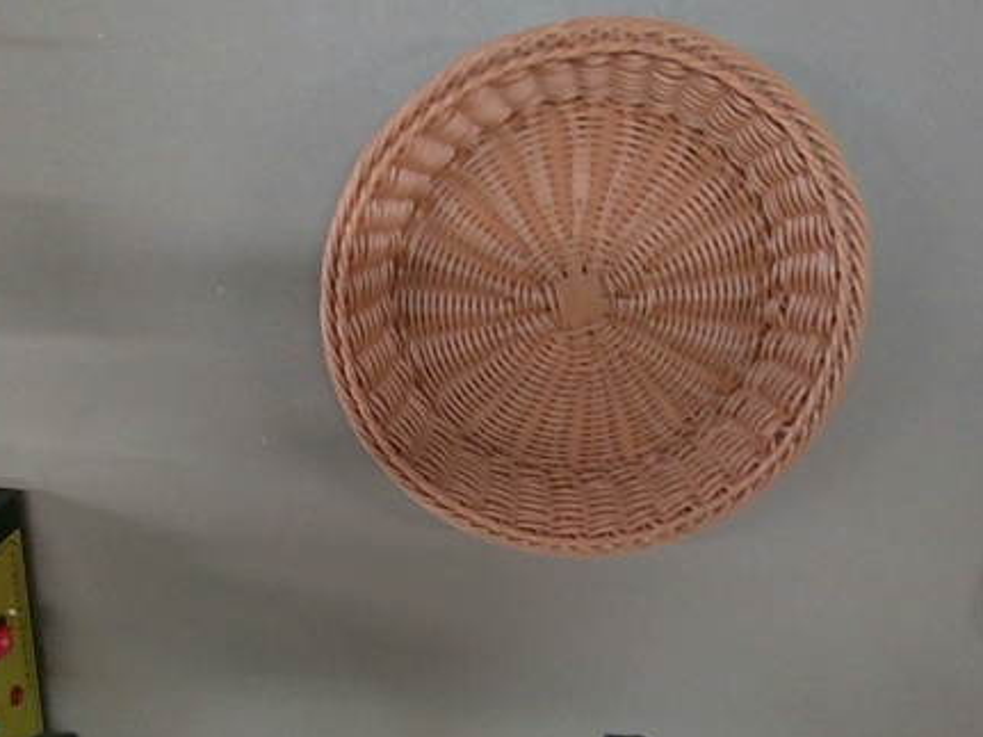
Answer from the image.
Q: How much is the width of the basket?
A) 67.8 cm
B) 18.7 cm
C) 28.8 cm
D) 44.2 cm
A: C)
Q: please estimate depth for the basket
A) 50.7 cm
B) 92.6 cm
C) 27.7 cm
D) 15.2 cm
A: A)
